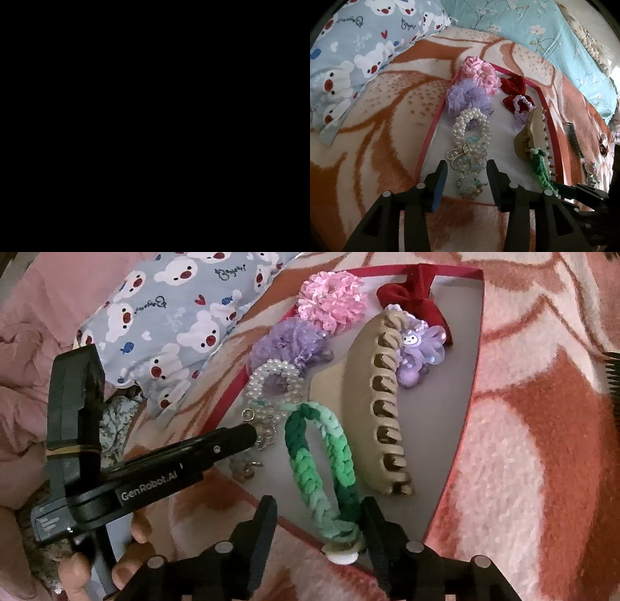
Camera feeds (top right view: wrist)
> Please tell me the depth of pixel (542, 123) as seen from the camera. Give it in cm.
17.8cm or so.
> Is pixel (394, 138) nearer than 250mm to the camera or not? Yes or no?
yes
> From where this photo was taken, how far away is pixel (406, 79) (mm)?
Approximately 222mm.
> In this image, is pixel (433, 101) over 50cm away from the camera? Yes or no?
no
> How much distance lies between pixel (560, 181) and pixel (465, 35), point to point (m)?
Around 0.551m.
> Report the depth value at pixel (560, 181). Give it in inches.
Depth: 6.4in.
